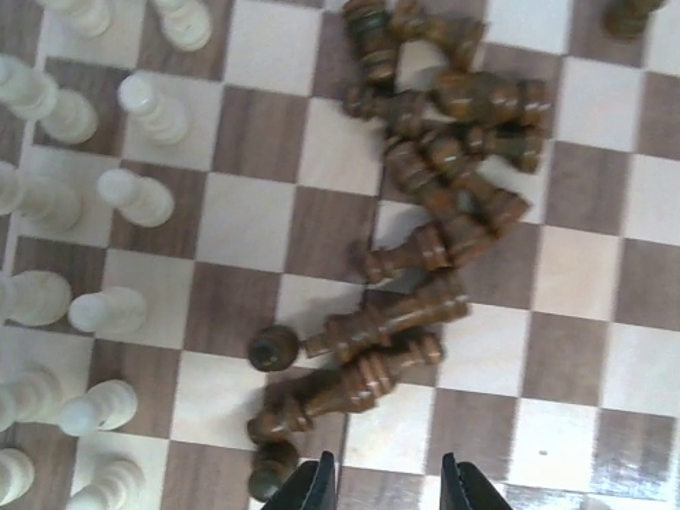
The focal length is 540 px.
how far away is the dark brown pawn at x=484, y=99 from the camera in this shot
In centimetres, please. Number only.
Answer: 17.3
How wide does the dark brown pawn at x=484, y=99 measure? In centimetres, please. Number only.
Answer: 1.6
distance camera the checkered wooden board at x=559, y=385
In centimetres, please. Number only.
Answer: 19.0
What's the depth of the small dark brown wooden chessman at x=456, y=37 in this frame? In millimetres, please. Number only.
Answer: 173
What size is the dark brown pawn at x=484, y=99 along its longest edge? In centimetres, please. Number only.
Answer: 3.7
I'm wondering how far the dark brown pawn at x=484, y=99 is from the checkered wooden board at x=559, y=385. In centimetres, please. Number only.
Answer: 10.1
